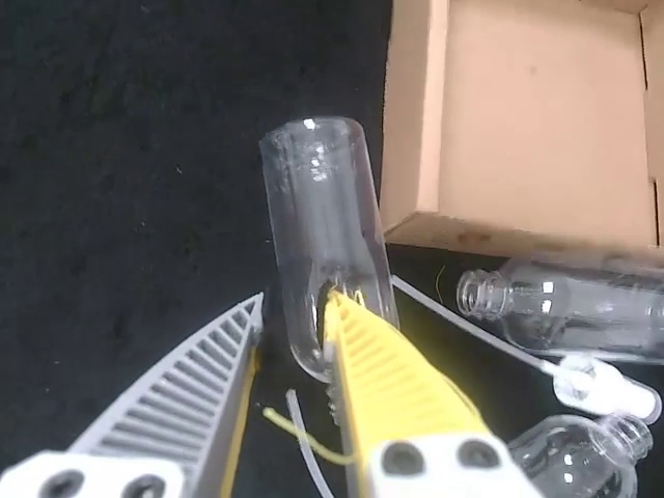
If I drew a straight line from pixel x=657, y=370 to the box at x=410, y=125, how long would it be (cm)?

Roughly 16.6 cm

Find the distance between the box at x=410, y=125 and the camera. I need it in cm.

Roughly 18.5 cm

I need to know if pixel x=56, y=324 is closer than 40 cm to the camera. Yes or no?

Yes

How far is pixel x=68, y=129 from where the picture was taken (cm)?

Roughly 19.6 cm

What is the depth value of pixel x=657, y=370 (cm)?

Roughly 22.1 cm

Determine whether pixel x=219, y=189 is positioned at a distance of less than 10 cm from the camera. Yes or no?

No

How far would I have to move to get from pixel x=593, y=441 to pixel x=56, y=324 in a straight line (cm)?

Roughly 21.5 cm

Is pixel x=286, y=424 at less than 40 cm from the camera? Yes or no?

Yes

